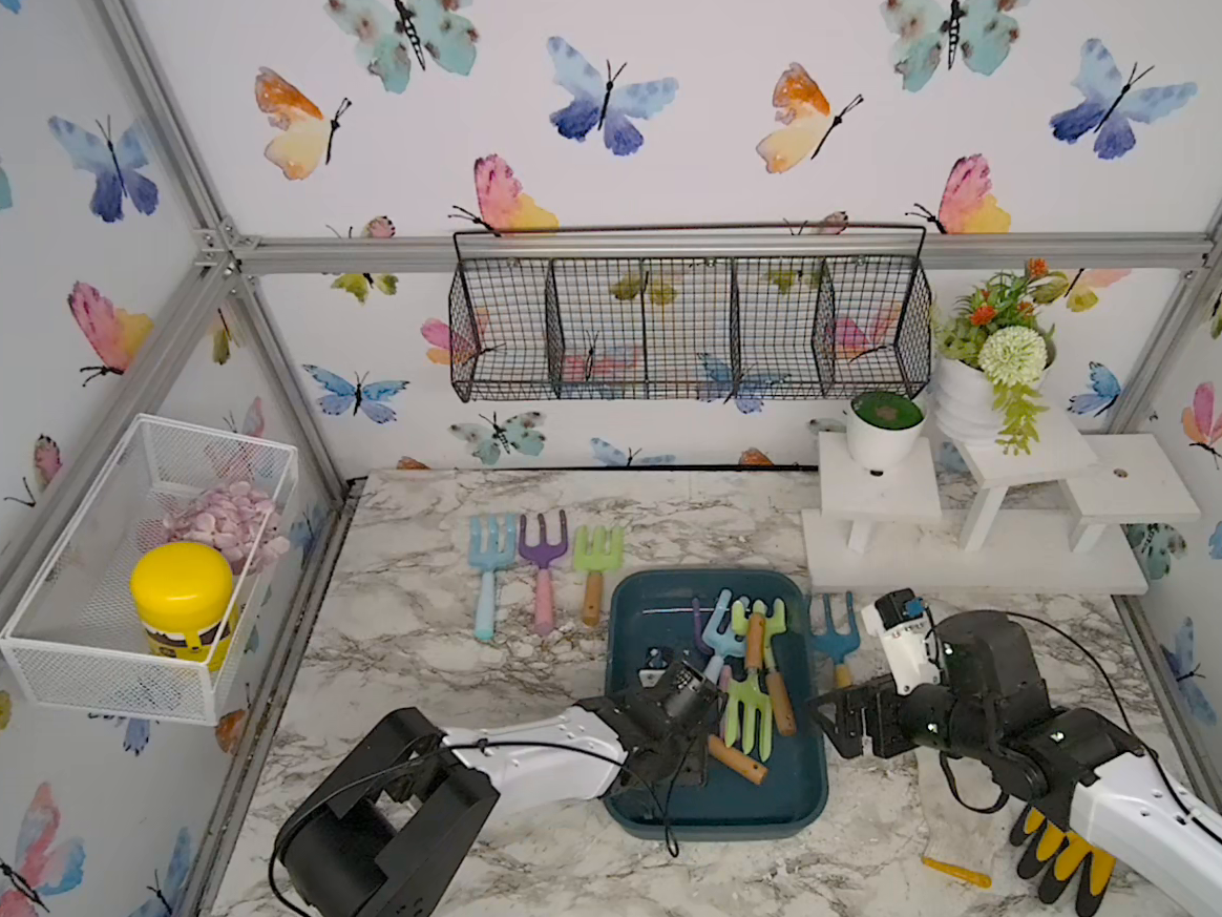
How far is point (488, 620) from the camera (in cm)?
105.9
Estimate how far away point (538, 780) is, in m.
0.56
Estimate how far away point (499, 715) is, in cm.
99.2
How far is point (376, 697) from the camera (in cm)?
100.9
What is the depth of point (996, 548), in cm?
113.5
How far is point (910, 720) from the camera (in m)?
0.71
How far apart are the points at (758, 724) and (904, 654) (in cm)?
27.2
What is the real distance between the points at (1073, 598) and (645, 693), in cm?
68.8
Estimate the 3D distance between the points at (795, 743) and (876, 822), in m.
0.13
